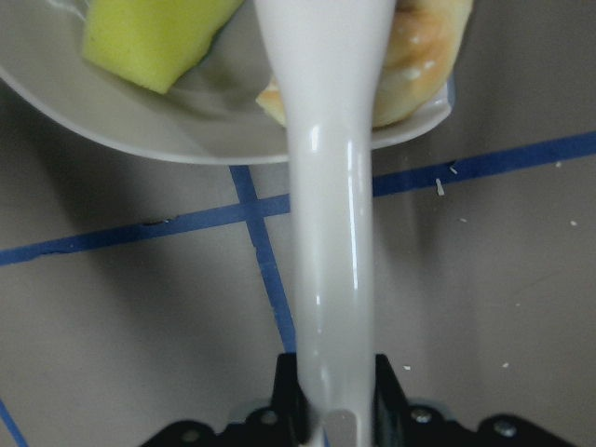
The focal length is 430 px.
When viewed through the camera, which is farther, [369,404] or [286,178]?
[286,178]

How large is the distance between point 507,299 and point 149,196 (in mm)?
190

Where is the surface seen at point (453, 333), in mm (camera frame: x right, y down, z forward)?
(81, 57, 225)

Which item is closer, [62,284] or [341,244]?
[341,244]

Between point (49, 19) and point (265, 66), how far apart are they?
0.10 metres

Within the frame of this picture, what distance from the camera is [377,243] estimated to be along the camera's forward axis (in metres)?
0.21

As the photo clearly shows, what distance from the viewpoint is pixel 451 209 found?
20.1cm

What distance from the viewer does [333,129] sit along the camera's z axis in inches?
4.62

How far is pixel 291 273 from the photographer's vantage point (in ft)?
0.75

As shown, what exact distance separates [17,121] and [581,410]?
335mm

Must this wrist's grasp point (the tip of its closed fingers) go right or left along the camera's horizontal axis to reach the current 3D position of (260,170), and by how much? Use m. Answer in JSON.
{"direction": "left", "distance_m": 0.031}

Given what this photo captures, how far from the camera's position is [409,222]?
207 millimetres

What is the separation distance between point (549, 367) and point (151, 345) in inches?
8.87

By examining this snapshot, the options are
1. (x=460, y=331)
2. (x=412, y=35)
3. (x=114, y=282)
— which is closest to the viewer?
(x=412, y=35)

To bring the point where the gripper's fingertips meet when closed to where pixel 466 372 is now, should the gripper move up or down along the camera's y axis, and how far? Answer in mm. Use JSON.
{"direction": "down", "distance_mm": 22}

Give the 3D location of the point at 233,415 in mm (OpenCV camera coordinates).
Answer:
(-41, 120, 272)

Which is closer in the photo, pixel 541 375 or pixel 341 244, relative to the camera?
pixel 341 244

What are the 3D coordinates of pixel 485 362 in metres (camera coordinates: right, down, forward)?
(0.098, 0.073, 0.228)

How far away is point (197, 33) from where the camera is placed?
0.17 metres

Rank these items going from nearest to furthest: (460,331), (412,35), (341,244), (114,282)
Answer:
(341,244)
(412,35)
(460,331)
(114,282)

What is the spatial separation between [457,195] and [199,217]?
129mm

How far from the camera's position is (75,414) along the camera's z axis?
1.001ft

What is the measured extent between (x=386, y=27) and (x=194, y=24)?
0.08 meters

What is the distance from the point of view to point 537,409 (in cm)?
23.3

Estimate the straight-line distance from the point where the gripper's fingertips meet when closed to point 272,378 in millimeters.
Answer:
108

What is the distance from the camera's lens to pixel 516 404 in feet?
0.77

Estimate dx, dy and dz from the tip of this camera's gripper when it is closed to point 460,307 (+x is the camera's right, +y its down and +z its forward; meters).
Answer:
(0.069, -0.016, 0.059)
